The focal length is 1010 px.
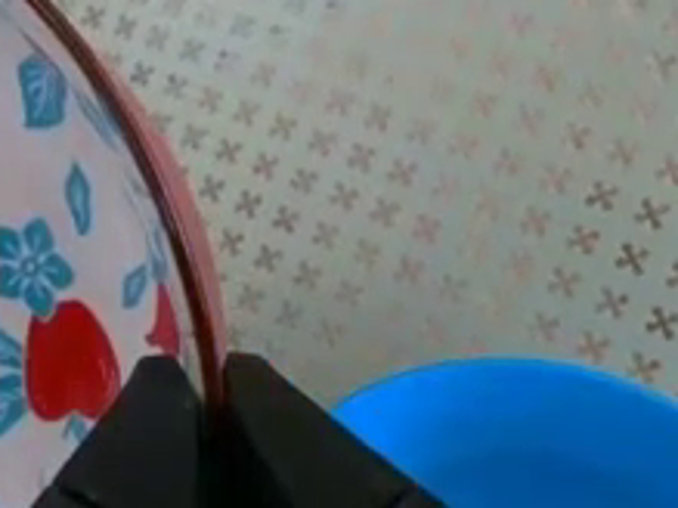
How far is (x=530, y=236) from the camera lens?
0.847ft

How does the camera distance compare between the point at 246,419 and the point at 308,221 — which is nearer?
the point at 246,419

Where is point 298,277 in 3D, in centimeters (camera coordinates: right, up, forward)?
(-1.1, -0.6, 26.6)

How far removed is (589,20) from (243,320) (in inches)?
4.49

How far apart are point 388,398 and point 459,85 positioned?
0.09m

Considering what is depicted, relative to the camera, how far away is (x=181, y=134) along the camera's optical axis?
28.1 centimetres

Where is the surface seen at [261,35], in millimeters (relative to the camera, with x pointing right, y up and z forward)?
(-22, 61, 281)

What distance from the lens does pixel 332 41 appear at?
27.7cm

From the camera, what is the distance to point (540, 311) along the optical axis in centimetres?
25.4

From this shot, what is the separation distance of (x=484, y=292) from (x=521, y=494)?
4.8 cm

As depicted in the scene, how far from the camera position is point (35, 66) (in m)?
0.13

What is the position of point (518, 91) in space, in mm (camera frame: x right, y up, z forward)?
(43, 41, 265)

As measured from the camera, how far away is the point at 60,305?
0.14 meters

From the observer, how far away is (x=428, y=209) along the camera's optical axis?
0.26 metres

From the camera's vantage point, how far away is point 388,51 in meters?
0.27

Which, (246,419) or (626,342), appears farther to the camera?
(626,342)

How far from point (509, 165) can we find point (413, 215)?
26 millimetres

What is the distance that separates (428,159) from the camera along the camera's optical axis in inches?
10.49

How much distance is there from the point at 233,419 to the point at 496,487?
164 mm

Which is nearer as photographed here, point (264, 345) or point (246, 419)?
point (246, 419)
